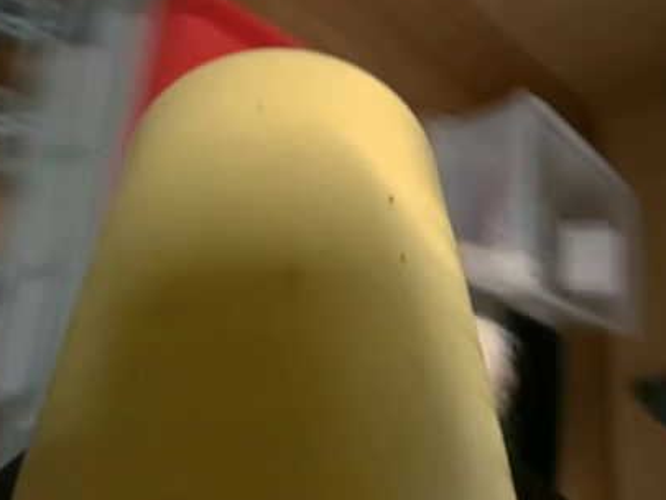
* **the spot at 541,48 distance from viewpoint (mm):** 768
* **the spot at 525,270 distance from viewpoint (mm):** 506
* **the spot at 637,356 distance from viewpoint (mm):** 908
